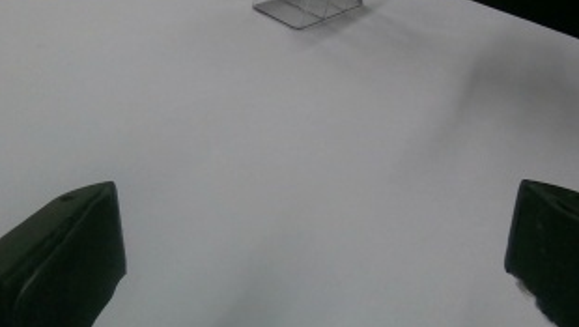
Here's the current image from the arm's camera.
### Tell me which of the spot at pixel (x=10, y=165) and the spot at pixel (x=200, y=133) sits nearer to the lens.
The spot at pixel (x=10, y=165)

### What's the distance from my viewpoint to the spot at pixel (x=266, y=137)?
25.3 cm

### What distance is the spot at pixel (x=154, y=109) from the camera at?
25.1 cm

### how far away is the spot at pixel (x=154, y=109) from the spot at pixel (x=266, y=137)
7.2 cm

### For this image, determine the depth of the spot at pixel (x=557, y=49).
46.5 cm

### The spot at pixel (x=180, y=139): less than 40 cm from camera? (Y/N)
Y

### Kindly provide the distance between the spot at pixel (x=200, y=133) and the spot at pixel (x=557, y=49).
43.3 cm

